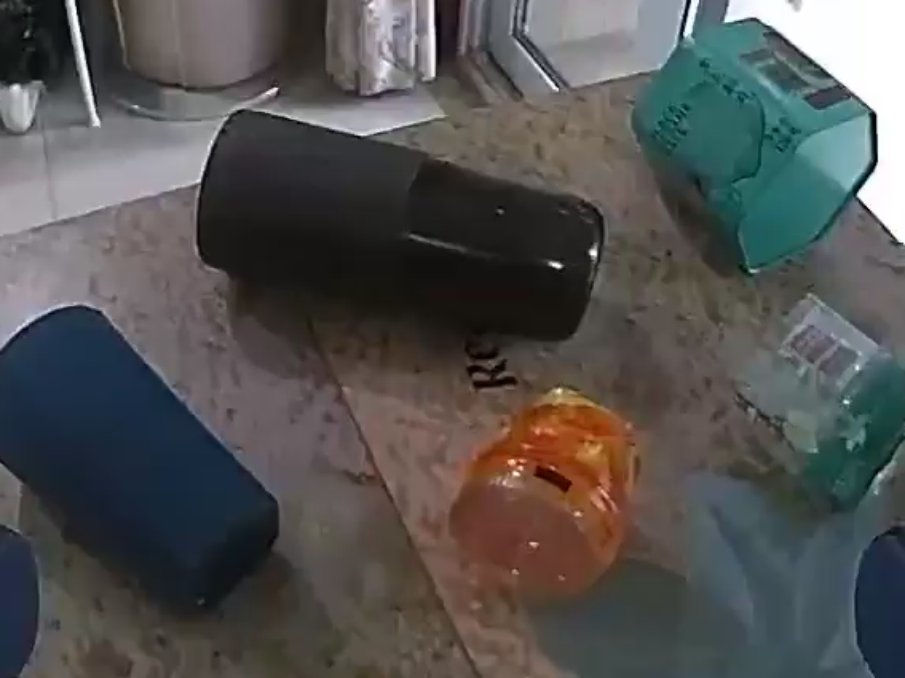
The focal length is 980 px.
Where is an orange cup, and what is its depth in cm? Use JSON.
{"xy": [541, 492], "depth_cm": 32.7}
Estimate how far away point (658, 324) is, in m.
0.47
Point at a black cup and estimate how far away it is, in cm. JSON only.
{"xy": [399, 224], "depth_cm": 41.3}
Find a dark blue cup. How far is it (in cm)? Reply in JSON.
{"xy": [123, 457], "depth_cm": 32.9}
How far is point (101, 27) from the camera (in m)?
1.69
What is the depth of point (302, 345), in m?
0.45
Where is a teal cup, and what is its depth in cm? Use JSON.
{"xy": [749, 168], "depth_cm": 44.6}
